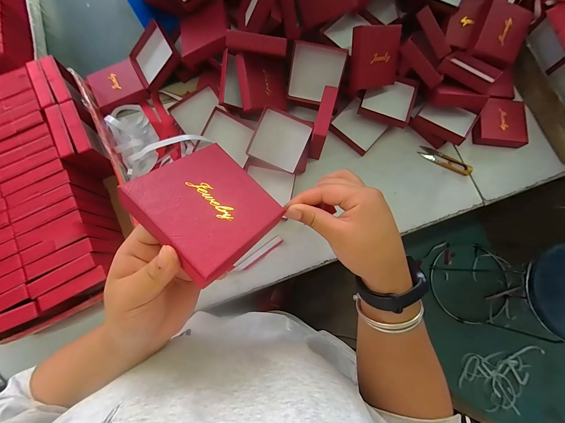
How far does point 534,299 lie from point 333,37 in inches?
35.97

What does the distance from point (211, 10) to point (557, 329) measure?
117.2 cm

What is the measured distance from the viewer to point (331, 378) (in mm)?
233

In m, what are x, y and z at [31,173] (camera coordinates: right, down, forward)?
(-0.372, -0.056, 0.376)

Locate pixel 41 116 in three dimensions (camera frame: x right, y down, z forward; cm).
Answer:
(-37.4, -14.7, 39.5)

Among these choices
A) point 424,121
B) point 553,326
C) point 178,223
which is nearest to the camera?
point 178,223

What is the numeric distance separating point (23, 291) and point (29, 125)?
0.249 m

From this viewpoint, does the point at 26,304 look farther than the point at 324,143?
No

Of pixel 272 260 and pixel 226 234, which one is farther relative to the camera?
pixel 272 260

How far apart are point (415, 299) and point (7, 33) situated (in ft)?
2.480

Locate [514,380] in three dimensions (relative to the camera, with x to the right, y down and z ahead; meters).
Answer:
(1.053, 0.767, 1.152)

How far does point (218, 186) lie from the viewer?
20.2 centimetres

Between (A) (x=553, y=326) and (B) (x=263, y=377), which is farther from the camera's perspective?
(A) (x=553, y=326)

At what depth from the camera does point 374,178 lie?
48.9 cm

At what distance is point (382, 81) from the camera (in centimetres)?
45.8

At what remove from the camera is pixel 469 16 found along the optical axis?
0.491 m

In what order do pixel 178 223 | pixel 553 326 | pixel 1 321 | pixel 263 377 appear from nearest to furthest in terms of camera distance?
1. pixel 178 223
2. pixel 263 377
3. pixel 1 321
4. pixel 553 326

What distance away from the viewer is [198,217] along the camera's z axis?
0.595ft

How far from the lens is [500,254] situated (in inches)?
45.99

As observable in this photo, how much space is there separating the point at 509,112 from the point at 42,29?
968 millimetres

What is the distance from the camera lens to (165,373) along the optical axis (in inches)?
8.58

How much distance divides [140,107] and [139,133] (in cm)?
6.3

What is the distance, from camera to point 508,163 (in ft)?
1.599
